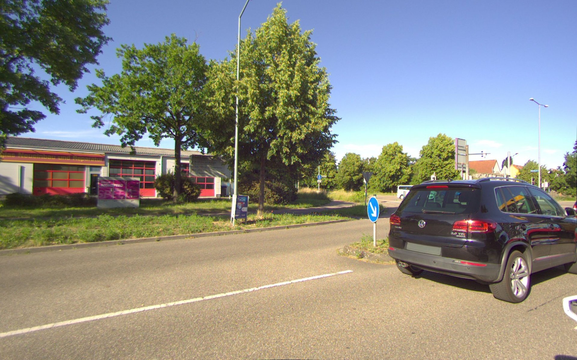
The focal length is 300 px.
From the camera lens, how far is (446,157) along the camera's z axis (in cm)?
6059

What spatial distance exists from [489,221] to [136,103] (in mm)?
16989

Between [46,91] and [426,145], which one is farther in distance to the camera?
[426,145]

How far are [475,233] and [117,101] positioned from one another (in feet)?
59.0

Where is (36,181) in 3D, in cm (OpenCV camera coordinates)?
(-2103, -3, 2448)

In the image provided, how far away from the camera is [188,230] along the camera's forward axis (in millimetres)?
10017

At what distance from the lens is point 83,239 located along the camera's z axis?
829cm

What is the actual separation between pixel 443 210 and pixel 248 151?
10554mm

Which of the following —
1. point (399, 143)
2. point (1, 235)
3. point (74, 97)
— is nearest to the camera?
point (1, 235)

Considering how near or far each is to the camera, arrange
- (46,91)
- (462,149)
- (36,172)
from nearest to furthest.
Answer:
1. (46,91)
2. (36,172)
3. (462,149)

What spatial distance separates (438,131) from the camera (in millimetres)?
62458

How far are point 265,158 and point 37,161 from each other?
2167 centimetres

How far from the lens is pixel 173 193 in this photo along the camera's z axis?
63.2 feet

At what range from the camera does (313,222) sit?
44.7 feet

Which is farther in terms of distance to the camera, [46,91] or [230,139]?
[230,139]

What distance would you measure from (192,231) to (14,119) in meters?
12.8

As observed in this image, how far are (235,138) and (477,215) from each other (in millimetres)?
9571

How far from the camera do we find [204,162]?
74.0 feet

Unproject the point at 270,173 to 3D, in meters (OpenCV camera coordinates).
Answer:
(-1.63, -0.65, 23.51)

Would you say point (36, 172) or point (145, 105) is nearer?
point (145, 105)

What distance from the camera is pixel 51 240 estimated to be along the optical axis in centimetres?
798

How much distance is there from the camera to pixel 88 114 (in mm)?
16550

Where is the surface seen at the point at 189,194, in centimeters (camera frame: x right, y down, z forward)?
(-681, 83, 1996)
